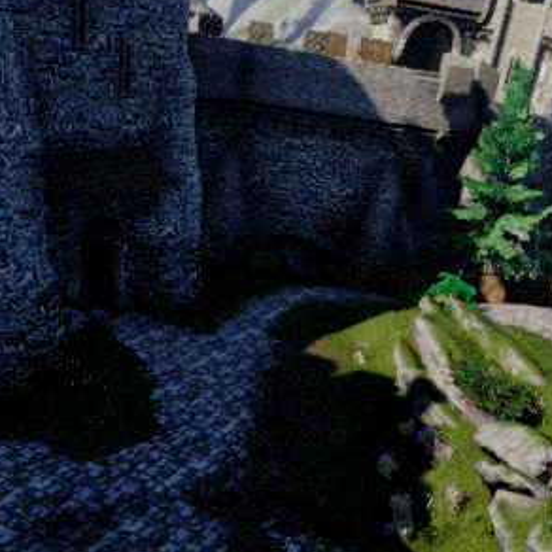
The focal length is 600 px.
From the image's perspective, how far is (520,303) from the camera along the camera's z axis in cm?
2843

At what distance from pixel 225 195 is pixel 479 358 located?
16.3 m

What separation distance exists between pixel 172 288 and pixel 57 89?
9.31 m

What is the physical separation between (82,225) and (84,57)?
5371 millimetres

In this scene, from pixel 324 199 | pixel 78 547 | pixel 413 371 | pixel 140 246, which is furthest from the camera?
pixel 324 199

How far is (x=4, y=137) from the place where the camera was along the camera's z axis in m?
16.8

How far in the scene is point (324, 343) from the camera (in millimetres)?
24192

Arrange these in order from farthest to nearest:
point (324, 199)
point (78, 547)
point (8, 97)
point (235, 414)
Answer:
point (324, 199), point (235, 414), point (8, 97), point (78, 547)

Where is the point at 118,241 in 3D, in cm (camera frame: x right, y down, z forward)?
(-601, -127, 2361)

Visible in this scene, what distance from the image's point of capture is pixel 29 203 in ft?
58.8

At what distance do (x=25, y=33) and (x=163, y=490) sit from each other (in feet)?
42.2

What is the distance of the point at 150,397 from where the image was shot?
61.8 ft

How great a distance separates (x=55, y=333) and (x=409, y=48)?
28383 mm

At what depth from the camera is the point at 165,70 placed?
23097 mm

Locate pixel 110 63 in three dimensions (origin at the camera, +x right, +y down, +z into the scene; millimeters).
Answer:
(-5356, -6883, 20467)

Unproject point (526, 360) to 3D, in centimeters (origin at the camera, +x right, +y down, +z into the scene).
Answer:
(798, 271, 1875)

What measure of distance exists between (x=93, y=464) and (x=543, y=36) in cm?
4275

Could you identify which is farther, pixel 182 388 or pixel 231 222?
pixel 231 222

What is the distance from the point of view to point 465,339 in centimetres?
2026

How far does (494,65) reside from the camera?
150 feet

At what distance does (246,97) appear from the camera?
29.9 metres

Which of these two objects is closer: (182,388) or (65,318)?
(182,388)

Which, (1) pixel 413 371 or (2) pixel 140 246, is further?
(2) pixel 140 246
